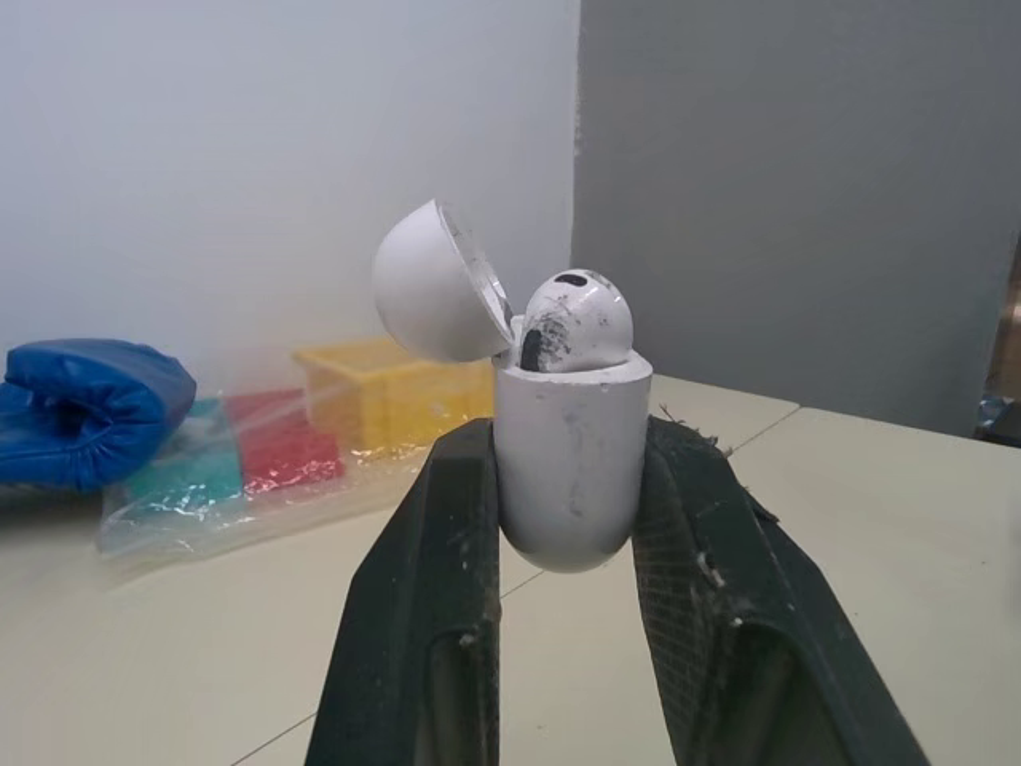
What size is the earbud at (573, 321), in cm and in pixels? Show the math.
Actual size ~ 1.4 cm
Edge pixels: (524, 321), (632, 321)
Size in pixels = 632 - 524 = 108 px
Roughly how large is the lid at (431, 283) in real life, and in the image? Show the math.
Actual size ~ 2.0 cm
Edge pixels: (400, 221), (470, 360)
Size in pixels = sqrt((470 - 400)**2 + (360 - 221)**2) = 156 px
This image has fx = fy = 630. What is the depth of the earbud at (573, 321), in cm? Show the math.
Depth = focal length * actual size / size in pixels = 630 * 1.4 / 108 = 8.2 cm
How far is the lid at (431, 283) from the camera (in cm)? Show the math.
Depth = focal length * actual size / size in pixels = 630 * 2.0 / 156 = 8.1 cm
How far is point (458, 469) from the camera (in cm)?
7.9
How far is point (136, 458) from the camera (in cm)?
40.9
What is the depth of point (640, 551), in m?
0.083
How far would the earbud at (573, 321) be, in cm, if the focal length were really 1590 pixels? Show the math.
Depth = focal length * actual size / size in pixels = 1590 * 1.4 / 108 = 20.6 cm
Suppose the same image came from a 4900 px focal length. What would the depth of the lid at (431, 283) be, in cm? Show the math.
Depth = focal length * actual size / size in pixels = 4900 * 2.0 / 156 = 62.8 cm
